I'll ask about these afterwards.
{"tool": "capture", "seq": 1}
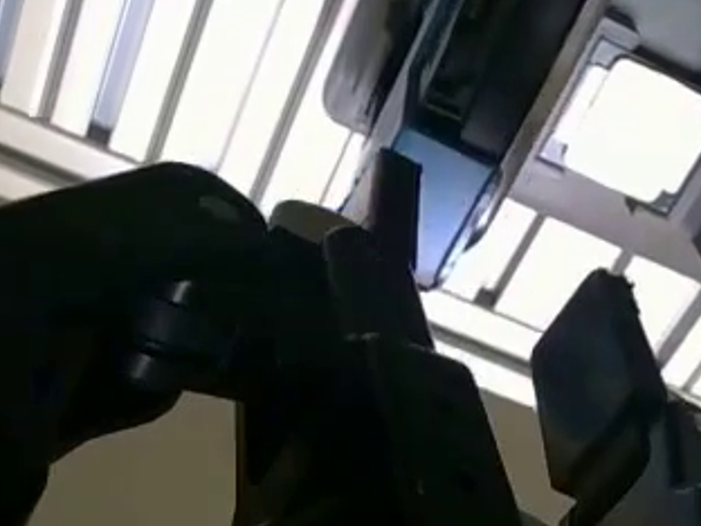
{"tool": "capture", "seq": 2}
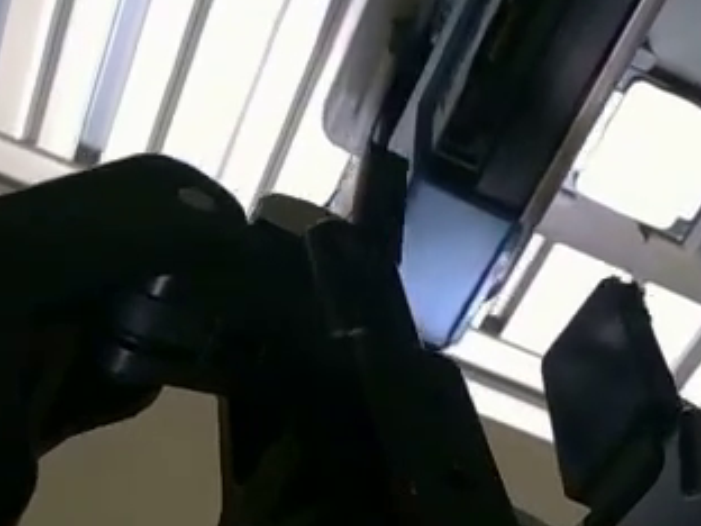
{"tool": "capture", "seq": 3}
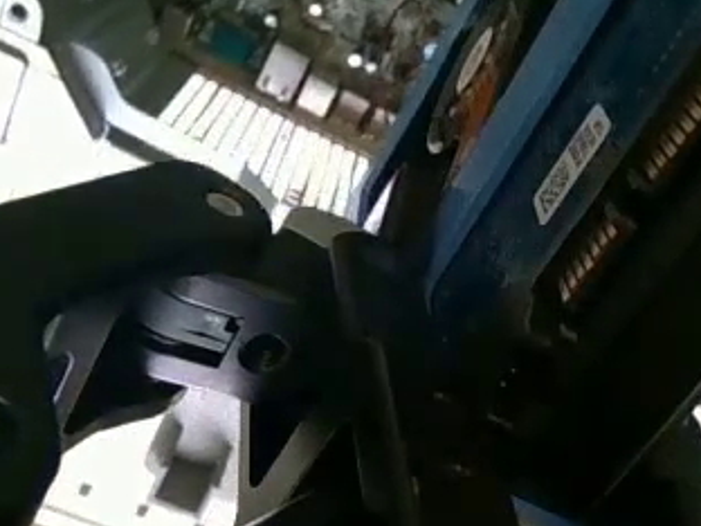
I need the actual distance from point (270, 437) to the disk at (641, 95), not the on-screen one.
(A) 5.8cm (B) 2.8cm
A
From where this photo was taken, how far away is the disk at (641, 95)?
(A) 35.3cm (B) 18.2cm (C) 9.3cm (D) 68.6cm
C
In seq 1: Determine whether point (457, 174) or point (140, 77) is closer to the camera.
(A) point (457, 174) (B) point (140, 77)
A
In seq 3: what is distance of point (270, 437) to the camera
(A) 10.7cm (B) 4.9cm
A
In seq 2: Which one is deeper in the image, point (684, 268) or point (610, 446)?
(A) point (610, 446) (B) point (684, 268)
B
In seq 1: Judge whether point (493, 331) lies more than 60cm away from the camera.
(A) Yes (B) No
B
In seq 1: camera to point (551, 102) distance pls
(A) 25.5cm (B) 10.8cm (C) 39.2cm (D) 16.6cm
D
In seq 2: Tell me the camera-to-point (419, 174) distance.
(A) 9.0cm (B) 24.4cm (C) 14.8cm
C
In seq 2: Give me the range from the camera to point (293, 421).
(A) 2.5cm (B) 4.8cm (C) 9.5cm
C
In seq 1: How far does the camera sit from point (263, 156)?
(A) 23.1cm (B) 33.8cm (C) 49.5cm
B
